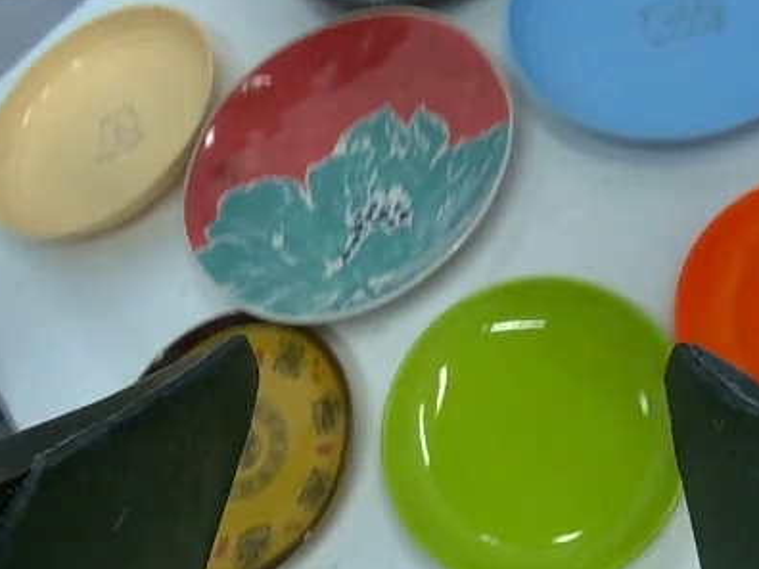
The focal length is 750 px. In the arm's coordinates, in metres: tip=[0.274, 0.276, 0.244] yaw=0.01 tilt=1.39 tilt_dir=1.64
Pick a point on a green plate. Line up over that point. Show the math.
Green plate: at (531, 472)
Going straight down, the gripper lands at: (616, 535)
Gap right in the picture ≈ -0.039 m
Gap up in the picture ≈ 0.031 m
Picture right, in the arm's axes = (cos(yaw), sin(yaw)) = (cos(0.01), sin(0.01)) = (1.000, 0.010)
Picture up, in the arm's axes = (-sin(yaw), cos(yaw)) = (-0.010, 1.000)
Move = gap right * picture right + gap up * picture up = -0.039 * (1.000, 0.010) + 0.031 * (-0.010, 1.000) = (-0.039, 0.031) m
Target = tip + move = (0.274, 0.276) + (-0.039, 0.031) = (0.235, 0.307) m
Length of the move = sqrt((-0.039)^2 + 0.031^2) = 0.050 m
Lined up before the move (within 0.02 m)? 0.050 >= 0.02, so no
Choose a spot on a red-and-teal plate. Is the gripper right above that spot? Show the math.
Red-and-teal plate: at (347, 165)
Going straight down, the gripper lands at: (616, 535)
Gap right in the picture ≈ -0.150 m
Gap up in the picture ≈ 0.223 m
Picture right, in the arm's axes = (cos(yaw), sin(yaw)) = (cos(0.01), sin(0.01)) = (1.000, 0.010)
Picture up, in the arm's axes = (-sin(yaw), cos(yaw)) = (-0.010, 1.000)
Move = gap right * picture right + gap up * picture up = -0.150 * (1.000, 0.010) + 0.223 * (-0.010, 1.000) = (-0.152, 0.222) m
Target = tip + move = (0.274, 0.276) + (-0.152, 0.222) = (0.122, 0.498) m
Length of the move = sqrt((-0.152)^2 + 0.222^2) = 0.269 m
Lined up (within 0.02 m)? 0.269 >= 0.02, so no
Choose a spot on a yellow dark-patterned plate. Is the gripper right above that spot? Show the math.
Yellow dark-patterned plate: at (292, 462)
Going straight down, the gripper lands at: (616, 535)
Gap right in the picture ≈ -0.171 m
Gap up in the picture ≈ 0.045 m
Picture right, in the arm's axes = (cos(yaw), sin(yaw)) = (cos(0.01), sin(0.01)) = (1.000, 0.010)
Picture up, in the arm's axes = (-sin(yaw), cos(yaw)) = (-0.010, 1.000)
Move = gap right * picture right + gap up * picture up = -0.171 * (1.000, 0.010) + 0.045 * (-0.010, 1.000) = (-0.171, 0.043) m
Target = tip + move = (0.274, 0.276) + (-0.171, 0.043) = (0.103, 0.319) m
Length of the move = sqrt((-0.171)^2 + 0.043^2) = 0.176 m
Lined up (within 0.02 m)? 0.176 >= 0.02, so no
